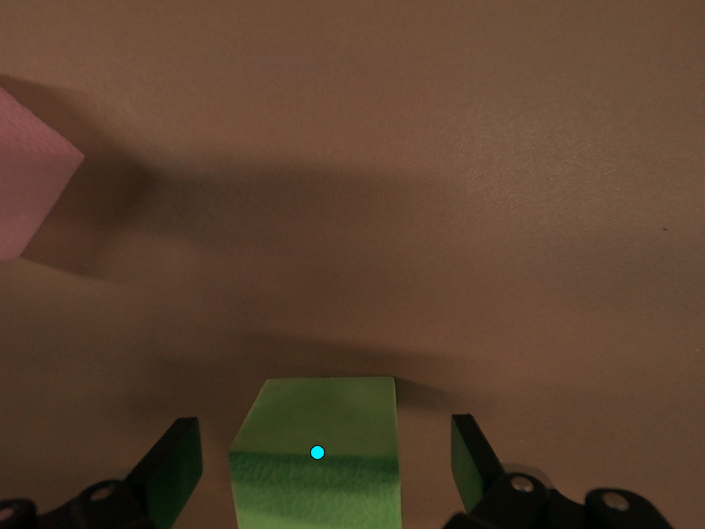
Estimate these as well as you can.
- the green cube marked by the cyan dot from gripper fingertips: 3 cm
